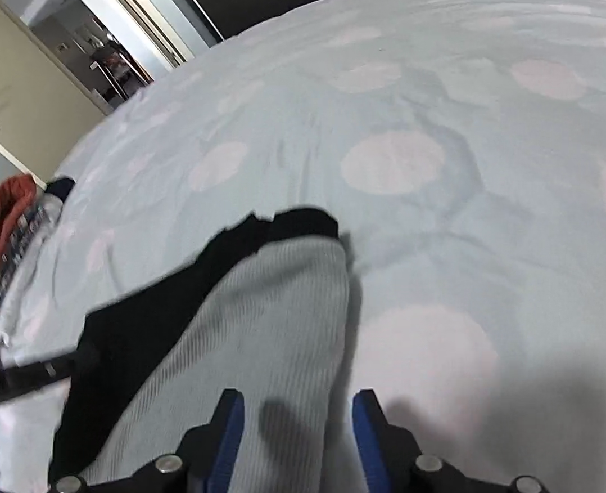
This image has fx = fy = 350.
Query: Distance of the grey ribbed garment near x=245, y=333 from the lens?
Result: 17.3 cm
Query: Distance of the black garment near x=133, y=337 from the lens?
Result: 21.9 cm
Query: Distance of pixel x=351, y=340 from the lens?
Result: 16.5 cm
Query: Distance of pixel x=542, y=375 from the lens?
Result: 11.5 cm
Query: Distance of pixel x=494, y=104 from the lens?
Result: 22.6 cm
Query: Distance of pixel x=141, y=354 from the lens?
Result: 20.6 cm
